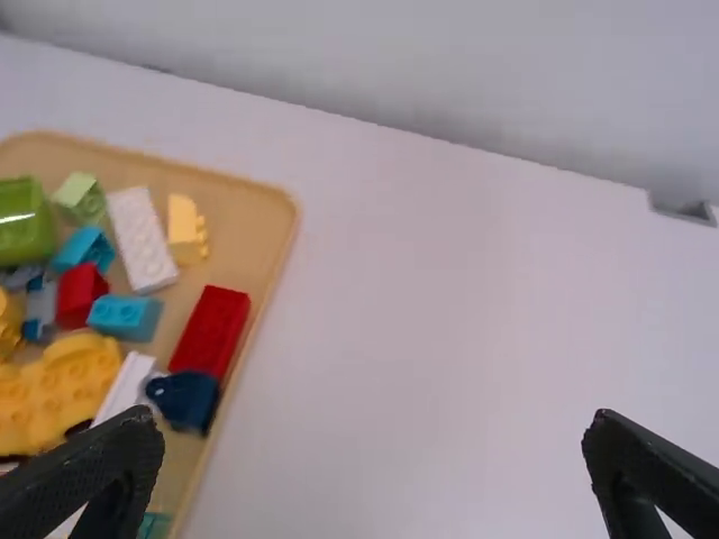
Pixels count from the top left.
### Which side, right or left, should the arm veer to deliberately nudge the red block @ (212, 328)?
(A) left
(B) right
(A)

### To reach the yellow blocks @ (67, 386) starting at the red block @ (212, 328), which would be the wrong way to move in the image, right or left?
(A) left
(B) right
(B)

